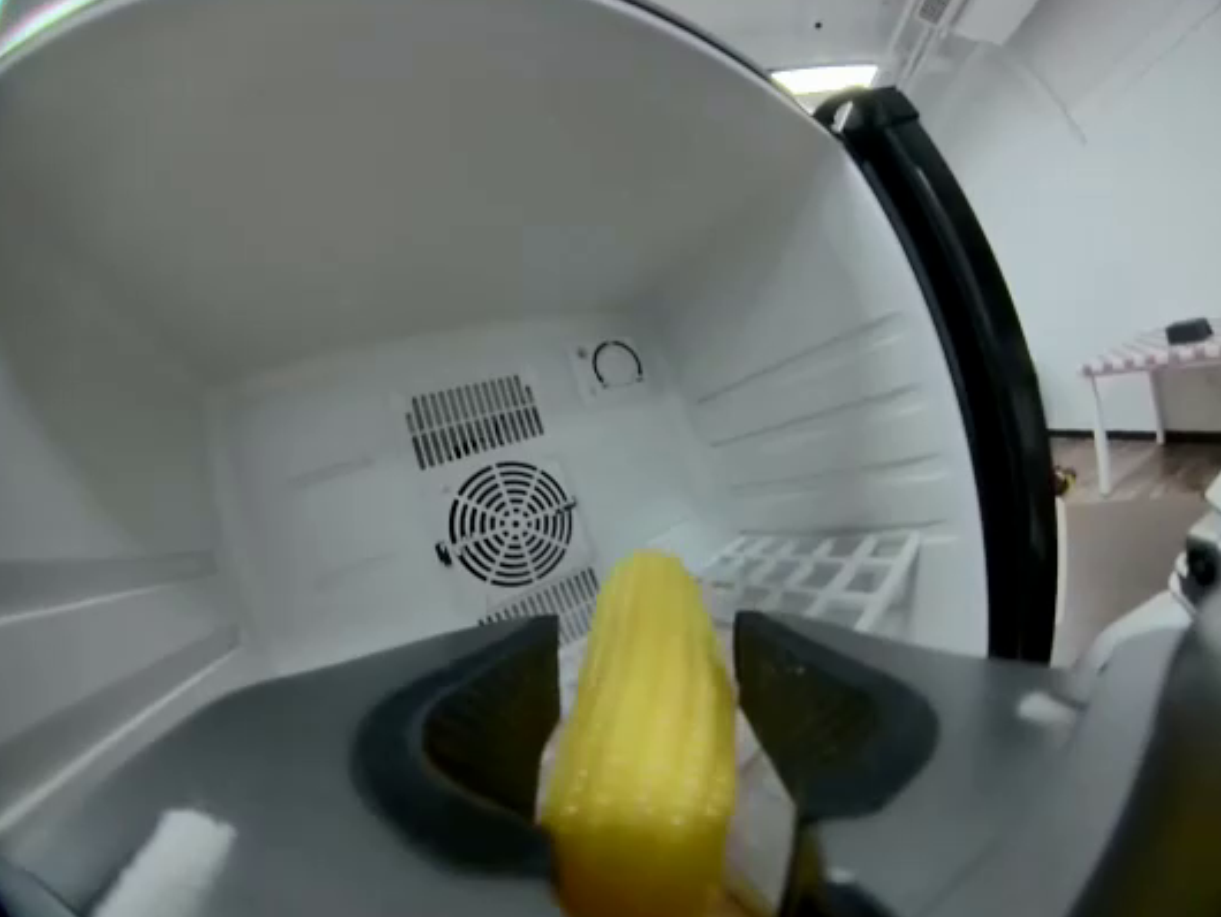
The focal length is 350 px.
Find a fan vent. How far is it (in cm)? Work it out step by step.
Location: (512, 524)
Endpoints: (511, 461), (511, 588)
Span in the image = 588 - 461 = 127 px
True span ≈ 8.7 cm
Depth = focal length * true span / span in the image = 350 * 8.7 / 127 = 24.0 cm
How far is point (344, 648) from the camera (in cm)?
15.4
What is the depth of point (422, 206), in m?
0.12
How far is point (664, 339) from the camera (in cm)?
31.1
